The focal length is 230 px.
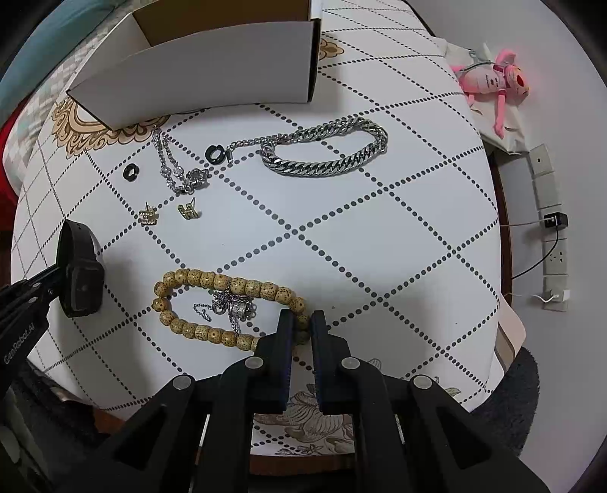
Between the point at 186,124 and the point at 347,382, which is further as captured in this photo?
the point at 186,124

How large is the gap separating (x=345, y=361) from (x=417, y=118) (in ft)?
0.551

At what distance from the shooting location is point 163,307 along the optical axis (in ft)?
0.390

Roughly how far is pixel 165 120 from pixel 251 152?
8.2 centimetres

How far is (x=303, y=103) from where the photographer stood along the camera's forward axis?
0.135 metres

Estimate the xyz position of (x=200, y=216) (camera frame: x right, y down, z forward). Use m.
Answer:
(-0.059, -0.024, 0.126)

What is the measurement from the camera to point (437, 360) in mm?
123

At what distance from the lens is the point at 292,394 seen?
4.67 inches

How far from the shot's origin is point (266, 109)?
13.5 cm

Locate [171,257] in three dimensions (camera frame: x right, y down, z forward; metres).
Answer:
(-0.078, 0.000, 0.124)

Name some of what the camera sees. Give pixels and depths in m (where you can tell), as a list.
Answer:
- round patterned table (379,235): 0.128 m
- tan bead bracelet (212,281)
- heavy silver chain bracelet (329,152)
- thin crystal chain (178,171)
- pink plush toy (492,82)
- power strip (557,260)

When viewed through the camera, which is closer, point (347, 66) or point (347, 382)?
point (347, 382)

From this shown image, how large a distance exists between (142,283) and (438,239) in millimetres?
188

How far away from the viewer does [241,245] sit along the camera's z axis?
126mm

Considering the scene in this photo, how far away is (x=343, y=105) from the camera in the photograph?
13.6cm

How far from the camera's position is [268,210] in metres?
0.128
